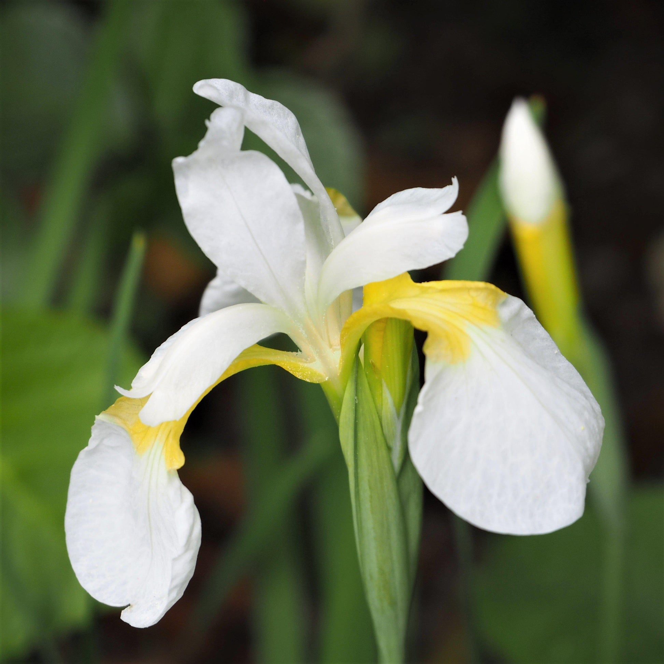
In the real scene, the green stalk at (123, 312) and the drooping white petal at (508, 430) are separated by 8.6 centimetres, point to point.
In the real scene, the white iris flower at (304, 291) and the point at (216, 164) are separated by 2.4 centimetres, point to point.
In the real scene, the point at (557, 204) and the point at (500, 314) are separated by 8.4 centimetres, point to point.
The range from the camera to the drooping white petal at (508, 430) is 14.5 centimetres.
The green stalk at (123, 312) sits 20.2 centimetres from the camera.
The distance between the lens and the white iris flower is 16.6 centimetres.
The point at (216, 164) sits 15.6 centimetres from the camera.
